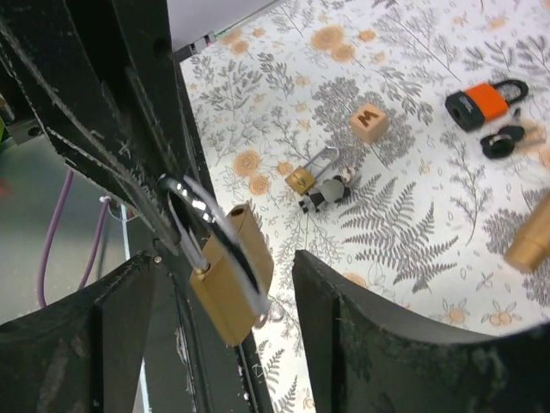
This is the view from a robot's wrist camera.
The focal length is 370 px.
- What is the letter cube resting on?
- The letter cube is on the table.
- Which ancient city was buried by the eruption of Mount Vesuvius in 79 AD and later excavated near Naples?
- Pompeii
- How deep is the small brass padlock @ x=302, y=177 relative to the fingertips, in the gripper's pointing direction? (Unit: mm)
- 238 mm
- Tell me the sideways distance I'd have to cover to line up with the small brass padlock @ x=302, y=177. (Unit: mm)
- Right: 94 mm
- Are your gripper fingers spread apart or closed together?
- My gripper fingers are spread apart.
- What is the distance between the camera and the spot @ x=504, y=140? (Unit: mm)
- 366 mm
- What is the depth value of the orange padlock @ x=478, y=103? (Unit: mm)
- 386 mm
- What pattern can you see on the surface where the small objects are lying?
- Ferns, leaves and flowers
